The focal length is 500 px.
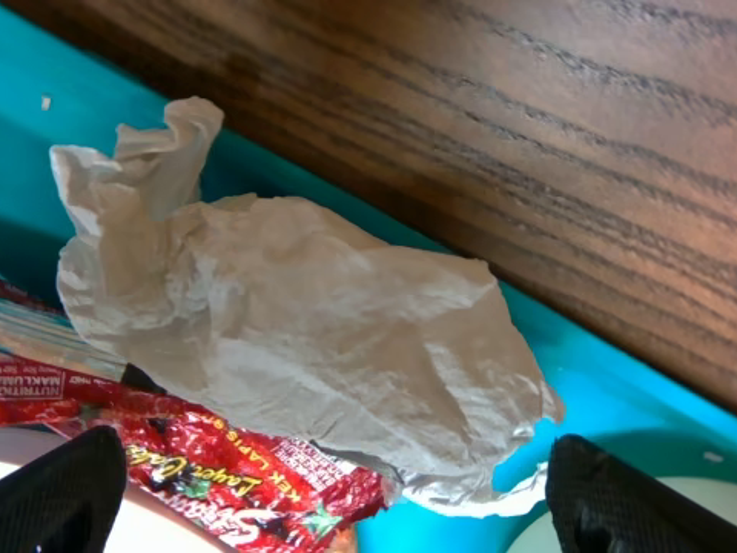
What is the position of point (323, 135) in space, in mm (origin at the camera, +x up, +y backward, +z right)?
(32, -112, -10)

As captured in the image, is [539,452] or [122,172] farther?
[539,452]

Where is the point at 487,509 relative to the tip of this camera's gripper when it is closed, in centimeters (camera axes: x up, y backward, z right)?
(-2.4, -3.1, 3.6)

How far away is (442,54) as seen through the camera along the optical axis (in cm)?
10.4

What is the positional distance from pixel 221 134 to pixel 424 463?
7.4 centimetres

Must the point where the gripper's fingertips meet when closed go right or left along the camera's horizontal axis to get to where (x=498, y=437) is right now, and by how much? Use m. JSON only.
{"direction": "right", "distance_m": 0.030}

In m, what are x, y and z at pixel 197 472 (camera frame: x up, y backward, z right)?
(-0.054, -0.133, -0.047)

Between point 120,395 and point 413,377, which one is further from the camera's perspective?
point 120,395

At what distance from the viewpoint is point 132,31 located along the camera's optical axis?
0.335ft

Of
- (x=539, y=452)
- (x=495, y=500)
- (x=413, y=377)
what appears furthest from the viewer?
(x=539, y=452)

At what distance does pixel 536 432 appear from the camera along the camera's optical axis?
0.486 ft

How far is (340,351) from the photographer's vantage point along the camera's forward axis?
7.9cm

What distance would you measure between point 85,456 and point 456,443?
6.3 cm

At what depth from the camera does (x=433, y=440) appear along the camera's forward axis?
89 mm

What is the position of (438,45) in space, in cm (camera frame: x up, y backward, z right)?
(4.7, -10.3, 1.4)

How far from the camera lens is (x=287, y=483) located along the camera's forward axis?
134 millimetres

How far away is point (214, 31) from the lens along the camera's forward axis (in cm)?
10.2

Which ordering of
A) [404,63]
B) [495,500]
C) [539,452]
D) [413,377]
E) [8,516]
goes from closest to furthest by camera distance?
1. [8,516]
2. [413,377]
3. [404,63]
4. [495,500]
5. [539,452]

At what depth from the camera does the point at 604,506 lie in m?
0.079

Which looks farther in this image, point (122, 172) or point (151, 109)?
point (151, 109)

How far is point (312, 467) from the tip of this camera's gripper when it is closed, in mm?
40

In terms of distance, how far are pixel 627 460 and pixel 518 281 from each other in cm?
7.0

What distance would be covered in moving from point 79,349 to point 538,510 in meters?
0.142

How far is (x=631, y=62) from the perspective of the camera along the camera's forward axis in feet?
0.341

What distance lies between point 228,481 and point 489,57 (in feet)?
0.404

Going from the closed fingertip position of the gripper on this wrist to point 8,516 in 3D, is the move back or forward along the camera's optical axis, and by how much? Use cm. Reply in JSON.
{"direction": "back", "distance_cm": 3.5}

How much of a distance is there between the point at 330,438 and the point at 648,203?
3.52 inches
